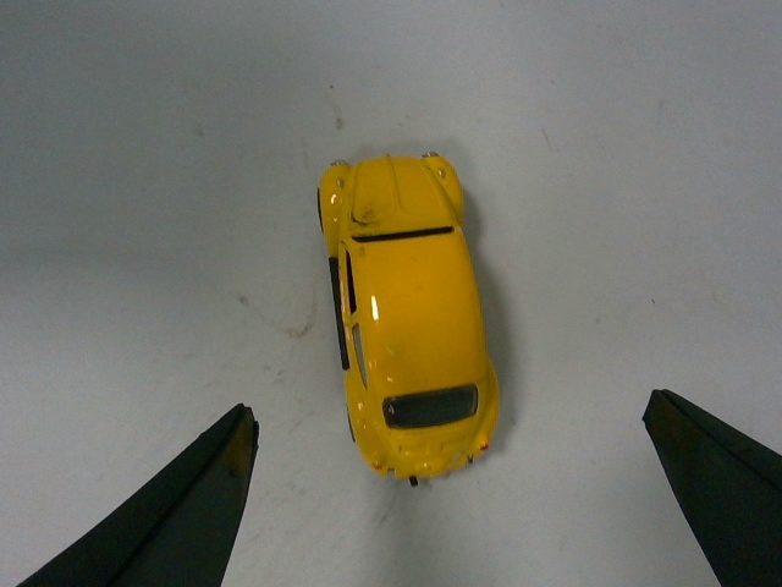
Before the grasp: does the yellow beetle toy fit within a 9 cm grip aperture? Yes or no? yes
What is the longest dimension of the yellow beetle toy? roughly 9.9 cm
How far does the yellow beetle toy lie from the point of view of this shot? roughly 13.1 cm
